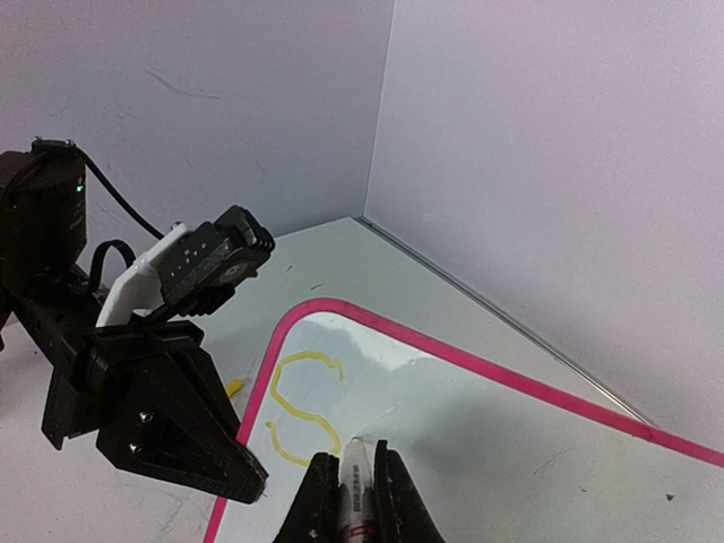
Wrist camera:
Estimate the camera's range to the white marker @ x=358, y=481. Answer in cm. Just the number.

7.7

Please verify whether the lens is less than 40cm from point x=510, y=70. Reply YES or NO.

NO

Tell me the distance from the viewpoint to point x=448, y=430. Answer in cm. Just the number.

13.8

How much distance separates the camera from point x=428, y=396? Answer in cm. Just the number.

14.1

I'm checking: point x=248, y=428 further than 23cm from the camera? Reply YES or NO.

NO

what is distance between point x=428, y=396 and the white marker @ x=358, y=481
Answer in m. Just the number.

0.070

